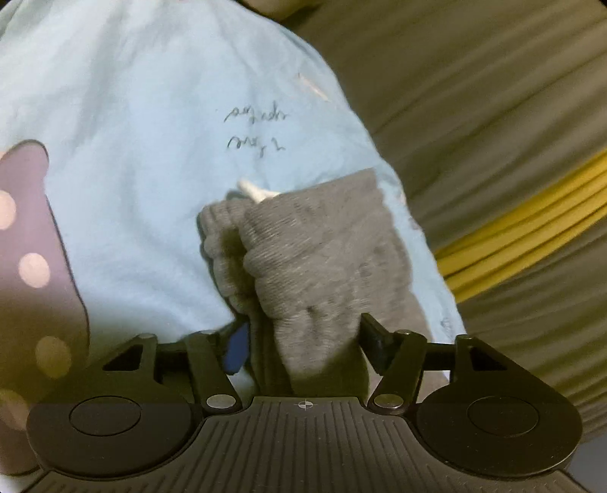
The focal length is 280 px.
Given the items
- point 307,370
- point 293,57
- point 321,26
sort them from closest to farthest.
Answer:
point 307,370 → point 293,57 → point 321,26

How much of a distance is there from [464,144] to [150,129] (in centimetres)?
114.9

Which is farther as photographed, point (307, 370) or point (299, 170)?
point (299, 170)

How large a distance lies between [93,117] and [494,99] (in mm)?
1230

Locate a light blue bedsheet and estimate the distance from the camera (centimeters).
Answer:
[133, 152], 12.8 centimeters

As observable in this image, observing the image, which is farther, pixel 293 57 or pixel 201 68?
pixel 293 57

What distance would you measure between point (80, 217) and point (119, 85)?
0.099 metres

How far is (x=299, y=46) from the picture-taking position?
391 mm

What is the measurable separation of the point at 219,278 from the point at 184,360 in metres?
0.055

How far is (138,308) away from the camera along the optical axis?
10.4cm

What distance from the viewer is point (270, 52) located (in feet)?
0.994

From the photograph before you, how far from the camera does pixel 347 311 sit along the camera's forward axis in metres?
0.136

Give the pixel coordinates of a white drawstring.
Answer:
(255, 192)

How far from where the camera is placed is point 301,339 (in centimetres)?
12.1

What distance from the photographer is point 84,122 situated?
10.7 cm

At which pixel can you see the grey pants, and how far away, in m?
(323, 258), 0.131 m

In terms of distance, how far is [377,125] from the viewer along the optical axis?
1.110 meters

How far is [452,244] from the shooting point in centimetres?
105.1

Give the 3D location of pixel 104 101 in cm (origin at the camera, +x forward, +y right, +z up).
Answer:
(11.9, -11.4, 8.8)

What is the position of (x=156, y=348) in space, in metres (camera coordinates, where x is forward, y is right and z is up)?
(0.082, -0.047, -0.032)
